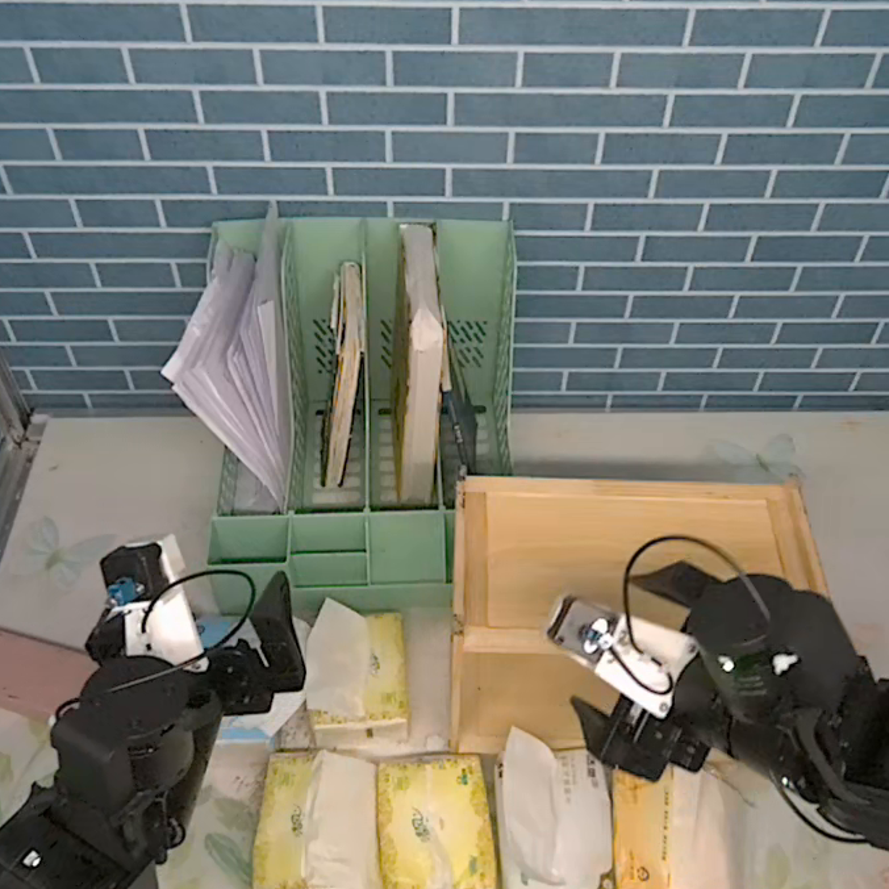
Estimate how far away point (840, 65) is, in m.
0.928
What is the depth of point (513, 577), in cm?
82.5
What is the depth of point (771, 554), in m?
0.840
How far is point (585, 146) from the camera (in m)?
0.993
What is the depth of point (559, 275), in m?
1.115
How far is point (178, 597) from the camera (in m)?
0.618
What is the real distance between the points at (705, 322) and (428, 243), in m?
0.363
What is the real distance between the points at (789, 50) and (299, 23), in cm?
46.2
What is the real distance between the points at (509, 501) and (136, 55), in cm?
55.1
